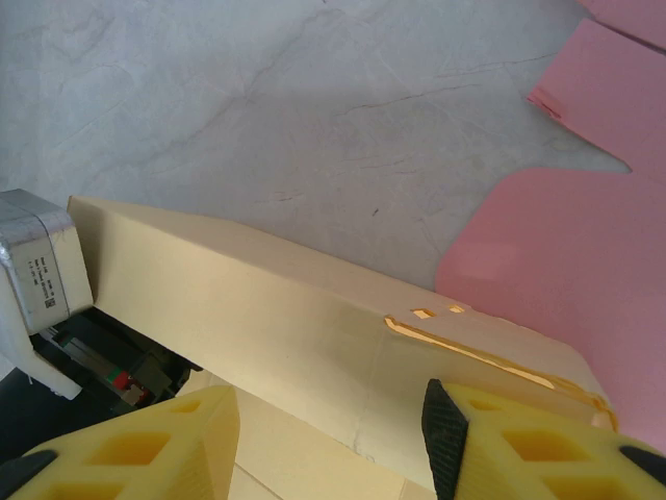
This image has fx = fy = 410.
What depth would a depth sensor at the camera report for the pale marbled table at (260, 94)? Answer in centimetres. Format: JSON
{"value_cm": 24.5}
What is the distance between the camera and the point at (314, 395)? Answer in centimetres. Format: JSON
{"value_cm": 11.2}
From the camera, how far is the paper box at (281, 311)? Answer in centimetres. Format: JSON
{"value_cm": 11.7}
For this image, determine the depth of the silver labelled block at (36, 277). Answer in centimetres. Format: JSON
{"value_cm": 13.6}
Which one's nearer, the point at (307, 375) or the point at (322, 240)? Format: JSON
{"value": "point at (307, 375)"}
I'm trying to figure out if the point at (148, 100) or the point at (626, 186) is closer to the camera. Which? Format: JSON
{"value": "point at (626, 186)"}
